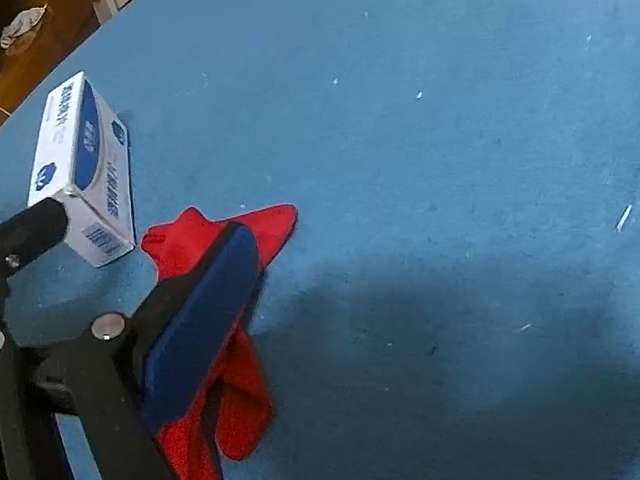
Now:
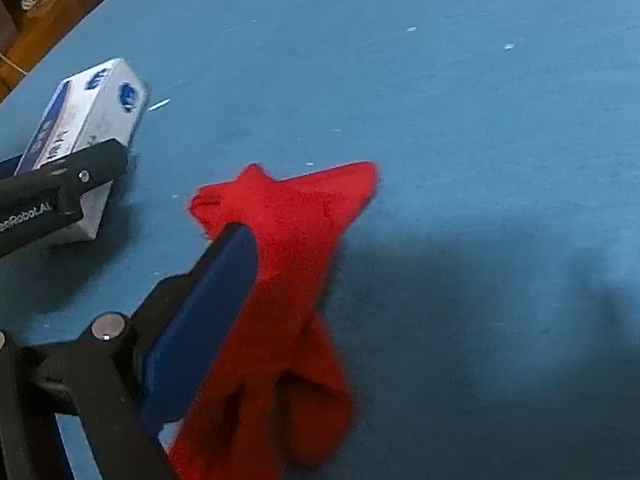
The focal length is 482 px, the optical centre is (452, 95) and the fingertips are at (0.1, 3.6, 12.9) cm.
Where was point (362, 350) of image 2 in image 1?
[278, 363]
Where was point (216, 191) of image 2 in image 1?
[161, 231]
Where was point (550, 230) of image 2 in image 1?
[439, 263]
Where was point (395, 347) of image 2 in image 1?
[305, 361]
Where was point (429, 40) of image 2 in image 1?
[353, 90]
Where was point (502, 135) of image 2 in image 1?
[406, 178]
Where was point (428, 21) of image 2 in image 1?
[354, 72]
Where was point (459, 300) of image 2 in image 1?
[360, 323]
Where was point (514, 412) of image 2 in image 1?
[405, 418]
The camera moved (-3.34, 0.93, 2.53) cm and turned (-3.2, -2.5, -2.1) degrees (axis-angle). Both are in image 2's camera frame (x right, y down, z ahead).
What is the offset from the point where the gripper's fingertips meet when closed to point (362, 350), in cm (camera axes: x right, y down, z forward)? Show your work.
In image 1: (278, 363)
Lens distortion: too large to triangulate
Estimated depth ≈ 13.8 cm
Right of the camera ≈ -2.9 cm
Down from the camera ≈ 8.2 cm
Offset = (right, down, depth) - fingertips = (-2.9, 8.2, 13.8) - (0.1, 3.6, 12.9) = (-3.0, 4.6, 0.9) cm
Between the fingers? no
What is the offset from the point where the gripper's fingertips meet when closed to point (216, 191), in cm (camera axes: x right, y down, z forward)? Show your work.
In image 1: (161, 231)
Lens distortion: too large to triangulate
Estimated depth ≈ 15.9 cm
Right of the camera ≈ -8.7 cm
Down from the camera ≈ 3.5 cm
Offset = (right, down, depth) - fingertips = (-8.7, 3.5, 15.9) - (0.1, 3.6, 12.9) = (-8.8, -0.1, 3.0) cm
Between the fingers? no
